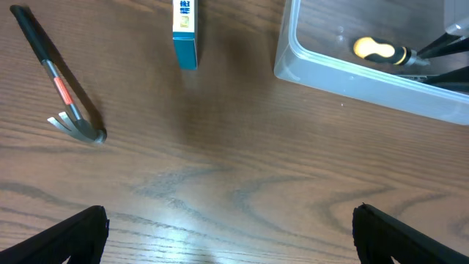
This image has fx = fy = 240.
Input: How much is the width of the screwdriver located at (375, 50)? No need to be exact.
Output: ~0.02 meters
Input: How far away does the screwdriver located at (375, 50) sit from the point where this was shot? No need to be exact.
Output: ~0.30 meters
